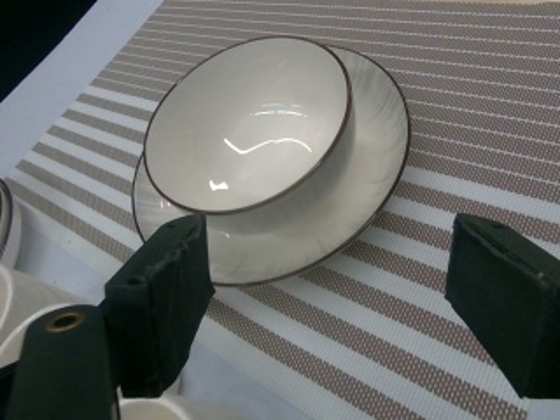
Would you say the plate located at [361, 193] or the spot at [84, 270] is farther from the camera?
spot at [84, 270]
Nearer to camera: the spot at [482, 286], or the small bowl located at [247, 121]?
spot at [482, 286]
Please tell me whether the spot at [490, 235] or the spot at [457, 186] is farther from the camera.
spot at [457, 186]
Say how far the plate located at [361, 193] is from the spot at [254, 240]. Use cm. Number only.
7.1
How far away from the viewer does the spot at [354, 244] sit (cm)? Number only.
22.0
